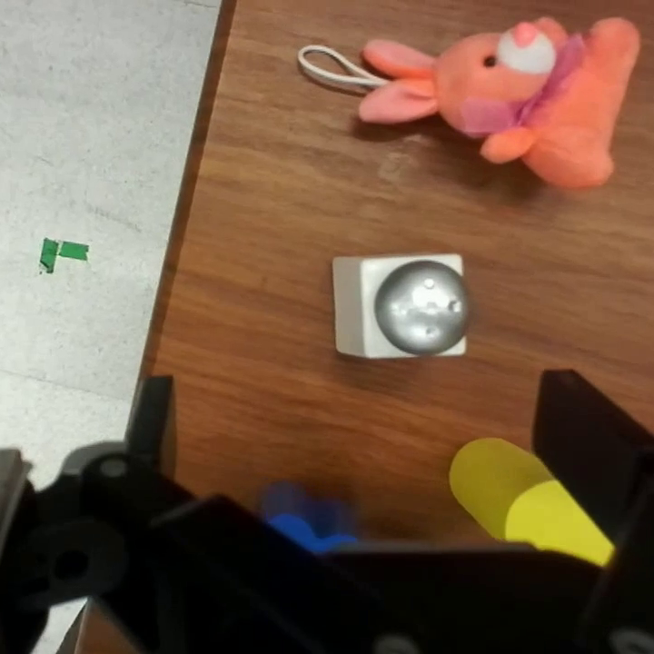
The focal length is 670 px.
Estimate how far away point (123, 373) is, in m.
1.033
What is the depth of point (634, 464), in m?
0.125
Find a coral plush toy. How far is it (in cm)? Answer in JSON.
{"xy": [512, 86], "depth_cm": 21.5}
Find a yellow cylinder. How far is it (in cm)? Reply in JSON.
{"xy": [515, 495], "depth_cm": 19.0}
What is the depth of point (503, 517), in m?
0.191
